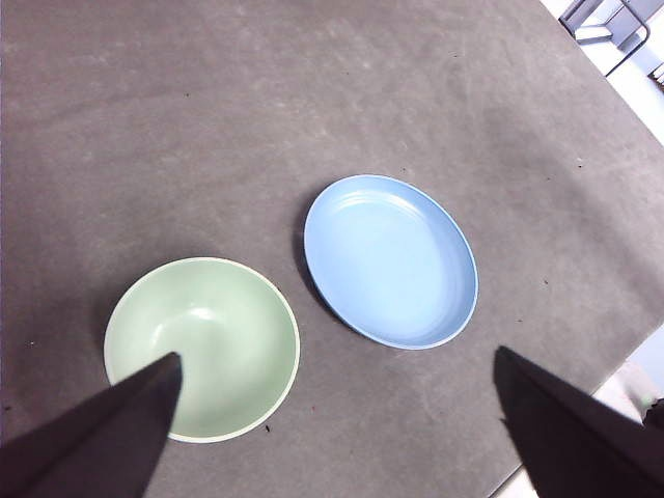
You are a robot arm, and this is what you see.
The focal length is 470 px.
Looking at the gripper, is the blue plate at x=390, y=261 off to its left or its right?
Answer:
Right
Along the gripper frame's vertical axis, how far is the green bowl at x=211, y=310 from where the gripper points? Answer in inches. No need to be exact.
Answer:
5 inches down
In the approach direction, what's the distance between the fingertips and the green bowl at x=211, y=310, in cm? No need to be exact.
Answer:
Approx. 25 centimeters
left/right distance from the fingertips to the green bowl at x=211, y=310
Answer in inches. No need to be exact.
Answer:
4 inches to the left
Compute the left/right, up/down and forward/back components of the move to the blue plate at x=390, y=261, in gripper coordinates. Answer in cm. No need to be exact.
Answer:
5 centimeters to the right, 12 centimeters down and 36 centimeters forward
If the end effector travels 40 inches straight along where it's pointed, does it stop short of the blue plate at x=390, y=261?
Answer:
No
